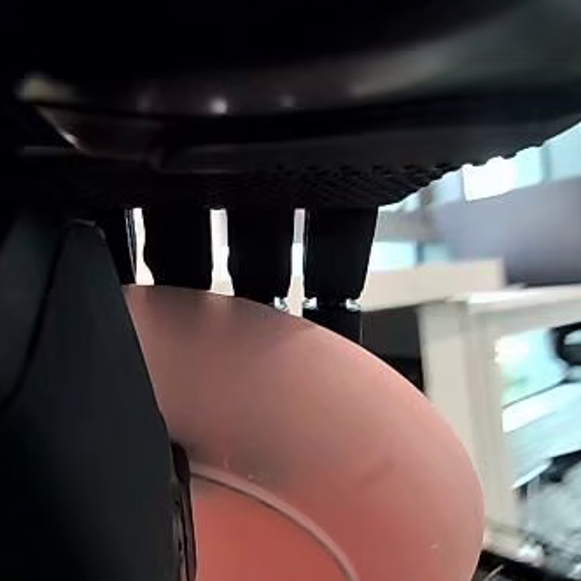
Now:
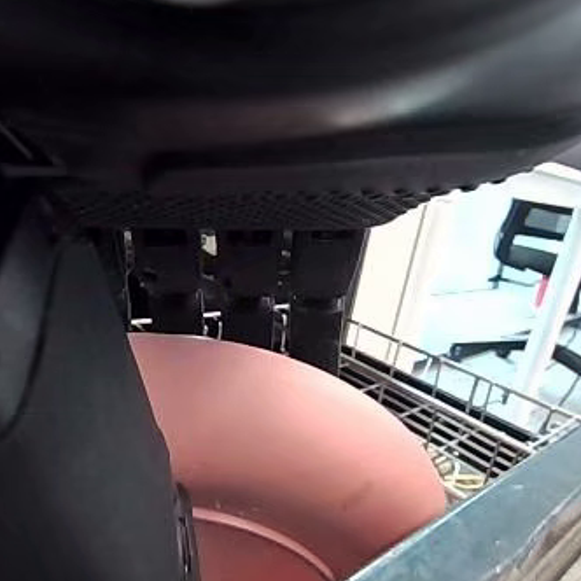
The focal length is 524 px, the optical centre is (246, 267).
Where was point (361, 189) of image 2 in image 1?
on the gripper
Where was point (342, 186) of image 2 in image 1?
on the gripper
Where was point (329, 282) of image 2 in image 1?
moved
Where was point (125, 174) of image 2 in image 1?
on the gripper
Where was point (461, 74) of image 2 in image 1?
moved
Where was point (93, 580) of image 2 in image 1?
on the gripper
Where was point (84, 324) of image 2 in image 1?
on the gripper
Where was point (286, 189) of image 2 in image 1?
on the gripper
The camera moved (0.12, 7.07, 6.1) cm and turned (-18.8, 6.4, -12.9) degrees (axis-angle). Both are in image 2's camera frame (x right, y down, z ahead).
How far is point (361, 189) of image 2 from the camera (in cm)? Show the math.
Same point in image 1: it moves with the camera, so can't triangulate
Estimated depth ≈ 7.1 cm
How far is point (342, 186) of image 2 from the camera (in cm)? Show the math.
Same point in image 1: it moves with the camera, so can't triangulate
Estimated depth ≈ 6.9 cm
